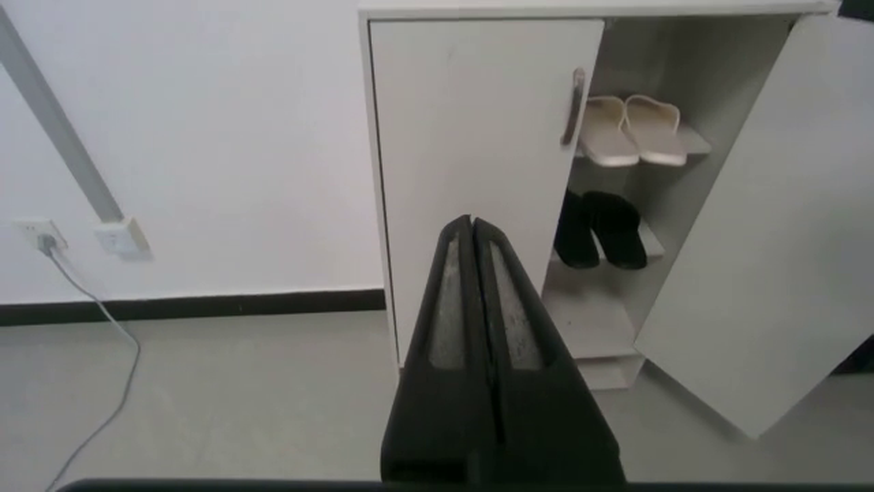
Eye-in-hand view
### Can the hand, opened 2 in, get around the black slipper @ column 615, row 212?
No

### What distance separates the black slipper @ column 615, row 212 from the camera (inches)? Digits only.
30.3

